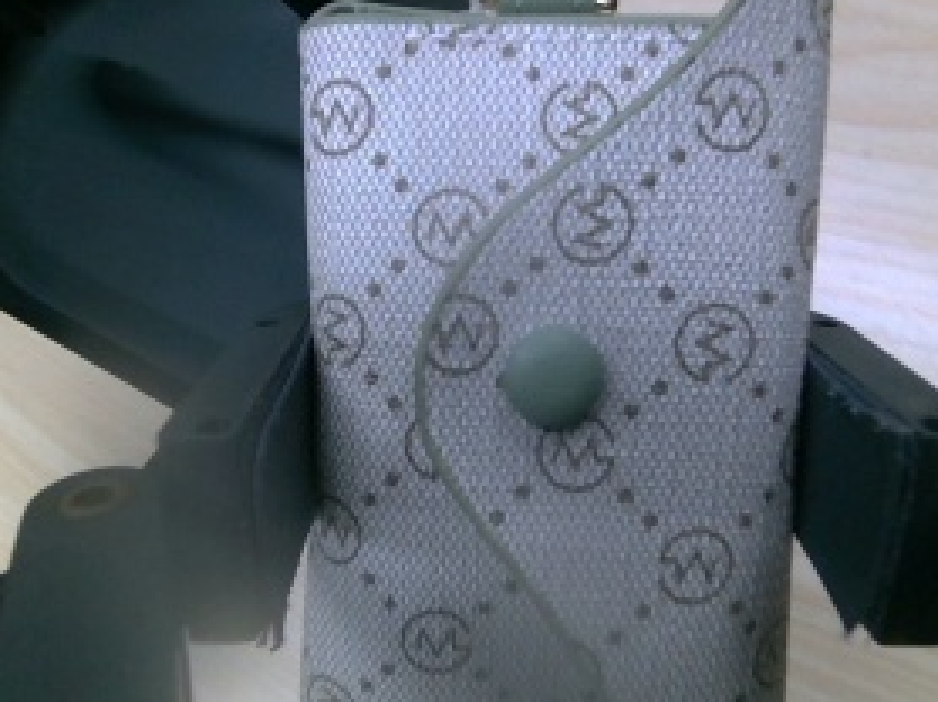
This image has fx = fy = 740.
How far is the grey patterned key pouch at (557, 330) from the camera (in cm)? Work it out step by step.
Real size ≈ 5.4 cm
Edges: (315, 330), (804, 330)
Size in the image = 804 - 315 = 489 px
Distance from the camera = focal length * real size / size in the image = 740 * 5.4 / 489 = 8.2 cm
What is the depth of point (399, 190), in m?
0.078
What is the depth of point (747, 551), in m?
0.080
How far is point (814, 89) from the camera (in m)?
0.075
